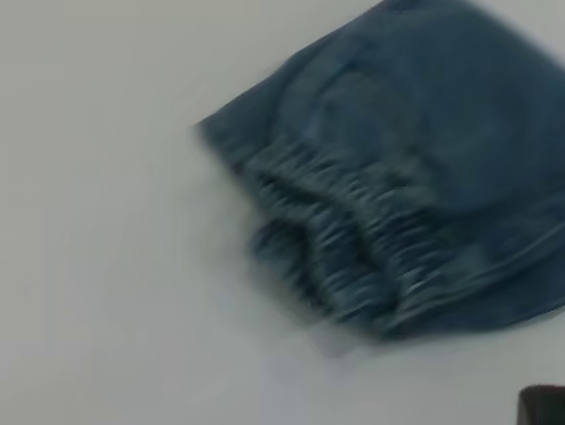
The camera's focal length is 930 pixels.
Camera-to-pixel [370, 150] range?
60.0 centimeters
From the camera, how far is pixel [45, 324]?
55.8 centimeters
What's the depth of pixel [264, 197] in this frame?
57.9 centimeters
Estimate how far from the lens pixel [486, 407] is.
54.5 centimeters
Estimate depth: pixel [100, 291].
57.3 centimeters
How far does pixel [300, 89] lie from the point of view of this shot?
64.0 centimeters
